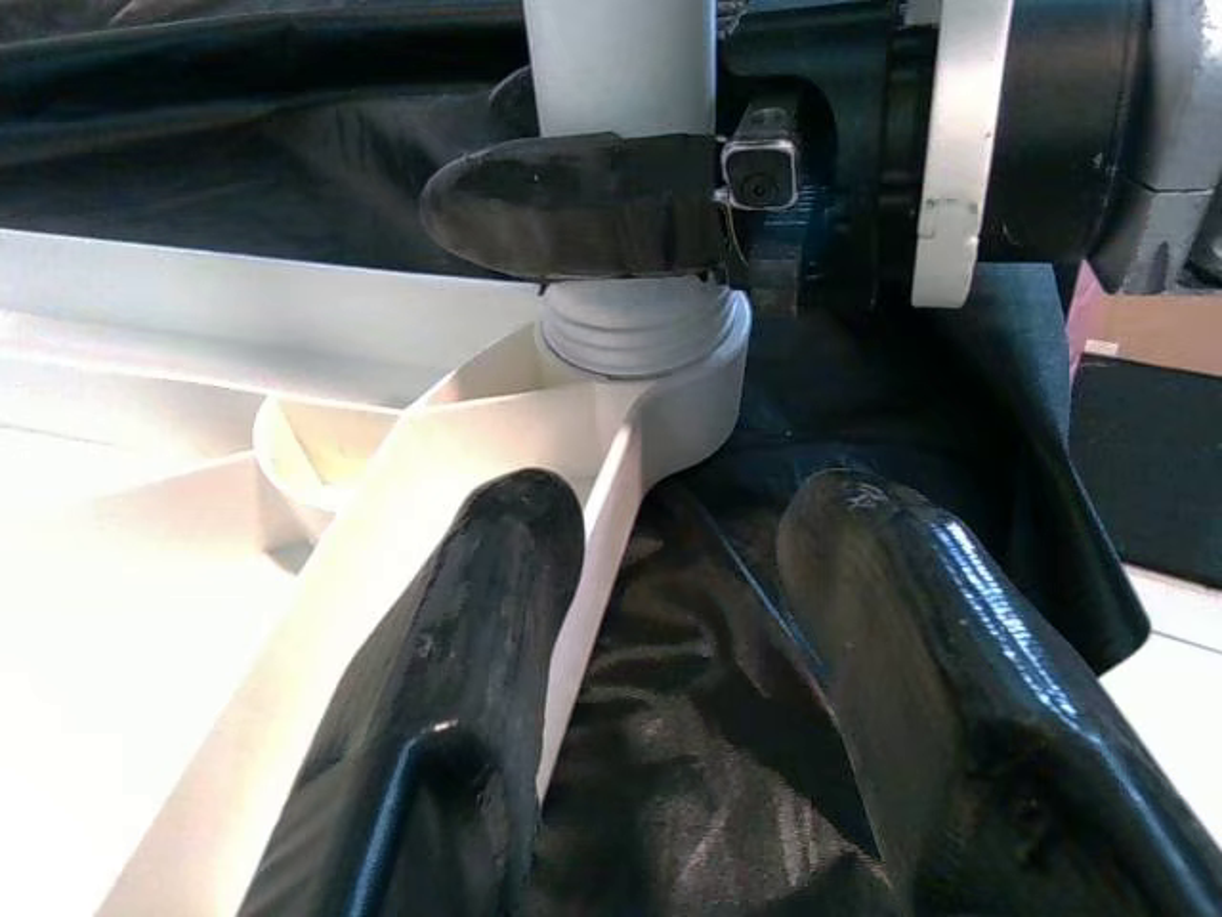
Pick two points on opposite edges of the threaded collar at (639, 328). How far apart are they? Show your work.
Physical span ≈ 4.7 cm
Opposite edges: (541, 333), (730, 324)
Span in the image = √((730 − 541)² + (333 − 324)²) = 189 px
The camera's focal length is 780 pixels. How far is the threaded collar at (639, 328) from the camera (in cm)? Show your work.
Distance from the camera = focal length × physical span / span in the image = 780 × 4.7 / 189 = 19.4 cm
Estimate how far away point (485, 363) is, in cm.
19.4
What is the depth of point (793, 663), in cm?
15.8
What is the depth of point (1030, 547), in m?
0.187
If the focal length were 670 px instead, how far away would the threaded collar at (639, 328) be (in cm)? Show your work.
Distance from the camera = focal length × physical span / span in the image = 670 × 4.7 / 189 = 16.7 cm
